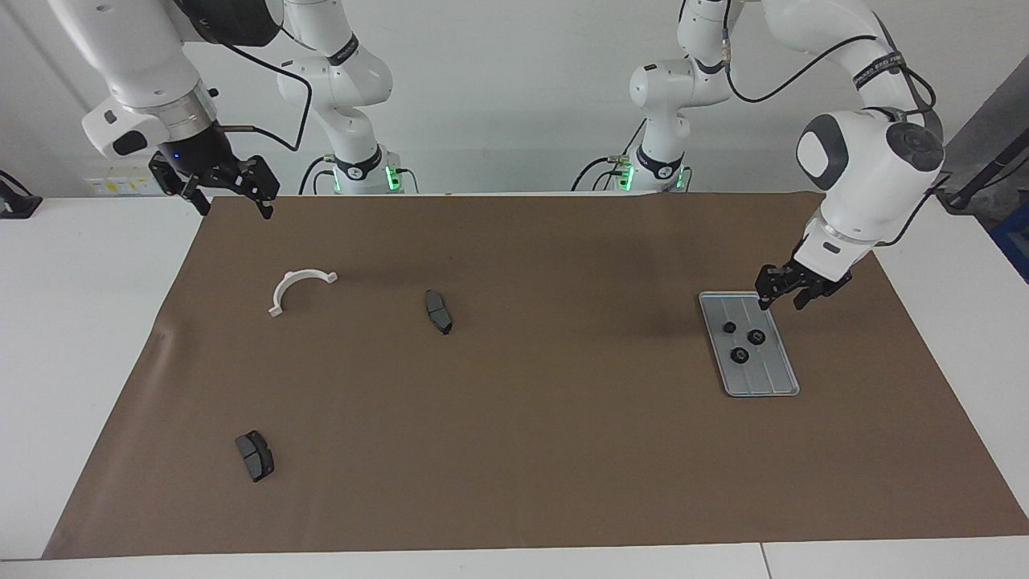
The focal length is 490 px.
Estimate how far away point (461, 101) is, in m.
1.73
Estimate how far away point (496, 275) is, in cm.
110.1
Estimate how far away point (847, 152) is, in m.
0.66
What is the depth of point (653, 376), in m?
0.96
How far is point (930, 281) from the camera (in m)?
1.12
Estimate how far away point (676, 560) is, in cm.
77.5
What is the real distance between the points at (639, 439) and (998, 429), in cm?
68.2
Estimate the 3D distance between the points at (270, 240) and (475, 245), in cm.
47.4
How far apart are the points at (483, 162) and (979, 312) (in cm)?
153.5
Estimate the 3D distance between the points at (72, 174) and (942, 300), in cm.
277.3
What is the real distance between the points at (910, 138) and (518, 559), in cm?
84.7
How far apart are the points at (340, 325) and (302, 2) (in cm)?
63.0
